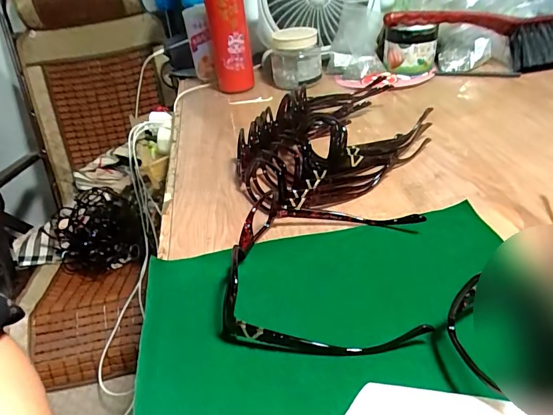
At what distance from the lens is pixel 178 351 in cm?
28.8

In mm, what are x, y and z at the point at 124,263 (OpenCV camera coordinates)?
(-370, 135, 990)

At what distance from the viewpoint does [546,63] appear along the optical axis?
0.664 meters

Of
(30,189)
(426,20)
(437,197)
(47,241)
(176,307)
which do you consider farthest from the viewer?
(30,189)

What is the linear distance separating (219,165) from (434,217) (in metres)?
0.271

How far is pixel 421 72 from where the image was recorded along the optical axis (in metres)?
0.700

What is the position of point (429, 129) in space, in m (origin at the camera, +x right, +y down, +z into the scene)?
(0.188, -0.096, 0.502)

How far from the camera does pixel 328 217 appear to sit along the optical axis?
1.273ft

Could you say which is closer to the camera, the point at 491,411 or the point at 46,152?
the point at 491,411

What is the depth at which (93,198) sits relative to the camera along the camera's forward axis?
1026 mm

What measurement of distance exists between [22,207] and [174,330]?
4.845ft

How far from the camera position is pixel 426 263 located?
0.344 metres

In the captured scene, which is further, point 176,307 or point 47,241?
point 47,241

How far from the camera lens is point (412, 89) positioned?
675mm

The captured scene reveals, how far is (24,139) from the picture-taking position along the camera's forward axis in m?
1.291

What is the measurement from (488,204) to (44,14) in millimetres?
1272

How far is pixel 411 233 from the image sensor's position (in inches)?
14.24

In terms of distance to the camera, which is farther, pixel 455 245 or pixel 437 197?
pixel 437 197

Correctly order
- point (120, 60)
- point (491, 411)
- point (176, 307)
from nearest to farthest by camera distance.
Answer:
point (491, 411)
point (176, 307)
point (120, 60)

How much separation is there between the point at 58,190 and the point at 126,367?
1.966ft

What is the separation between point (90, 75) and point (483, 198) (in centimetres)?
106.5

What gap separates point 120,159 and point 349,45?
27.00 inches

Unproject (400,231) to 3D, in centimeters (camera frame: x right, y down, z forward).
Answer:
(11.0, 2.2, 36.4)
